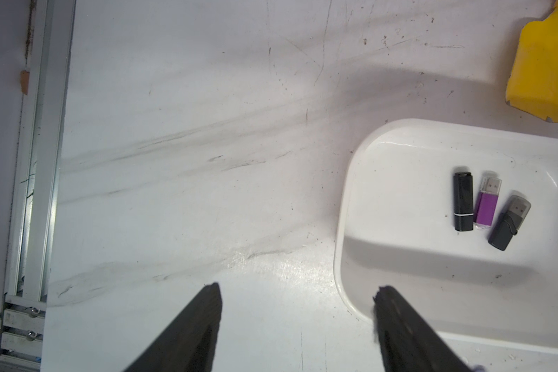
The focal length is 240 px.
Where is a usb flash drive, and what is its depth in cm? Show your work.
Location: (511, 218)
Endpoints: (495, 247), (523, 198)
Size in pixels = √((523 - 495)² + (247 - 198)²) = 56 px
Real size ≈ 5.5 cm
Distance = focal length · real size / size in pixels = 240 · 5.5 / 56 = 23.6 cm
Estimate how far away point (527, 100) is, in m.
0.220
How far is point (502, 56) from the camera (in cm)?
23.8
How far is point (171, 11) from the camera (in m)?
0.240
